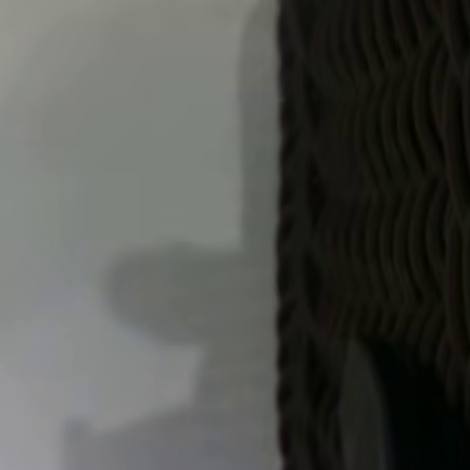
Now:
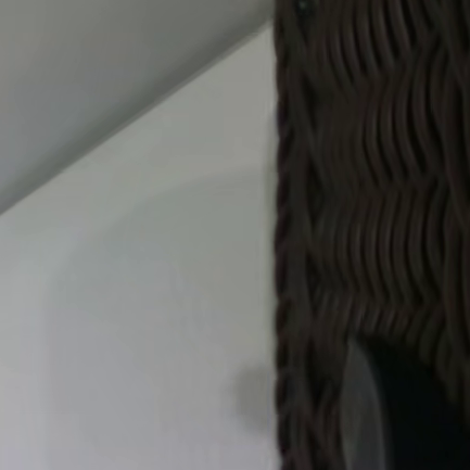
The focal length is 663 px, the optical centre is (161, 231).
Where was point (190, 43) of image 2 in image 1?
out of view
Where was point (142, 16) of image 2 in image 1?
out of view
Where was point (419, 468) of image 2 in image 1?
on the gripper
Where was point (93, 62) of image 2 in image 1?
out of view
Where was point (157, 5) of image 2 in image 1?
out of view
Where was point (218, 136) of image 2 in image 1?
out of view
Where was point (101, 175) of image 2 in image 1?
out of view
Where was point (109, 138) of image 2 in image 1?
out of view
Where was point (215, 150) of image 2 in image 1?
out of view
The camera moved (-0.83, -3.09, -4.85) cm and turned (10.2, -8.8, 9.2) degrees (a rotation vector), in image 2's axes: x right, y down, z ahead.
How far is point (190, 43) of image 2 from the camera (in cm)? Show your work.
Match in image 1: out of view, so can't triangulate
Depth by eye ≈ 40.6 cm
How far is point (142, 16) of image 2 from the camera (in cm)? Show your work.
Match in image 1: out of view, so can't triangulate
Depth by eye ≈ 38.3 cm
